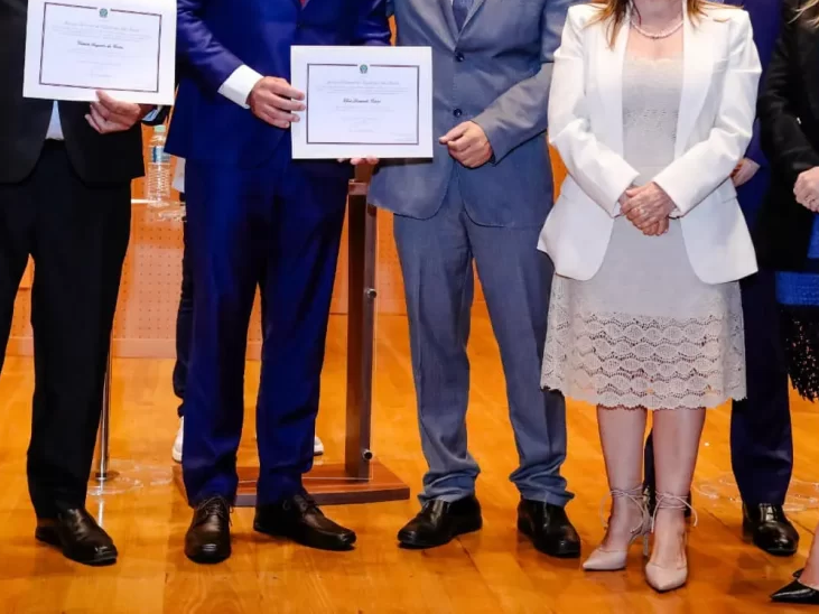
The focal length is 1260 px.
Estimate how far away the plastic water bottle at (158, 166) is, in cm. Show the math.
Opposite edges: (161, 124), (157, 208)
Real span parallel to the image plane ≈ 31.3 cm
Span in pixels = √((161 - 157)² + (208 - 124)²) = 84 px
Depth = focal length · real span / span in pixels = 1260 · 31.3 / 84 = 469.5 cm
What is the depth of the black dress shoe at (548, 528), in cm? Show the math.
Opposite edges: (517, 528), (575, 528)
Real span parallel to the image plane ≈ 15.8 cm
Span in pixels = 575 - 517 = 58 px
Depth = focal length · real span / span in pixels = 1260 · 15.8 / 58 = 343.2 cm
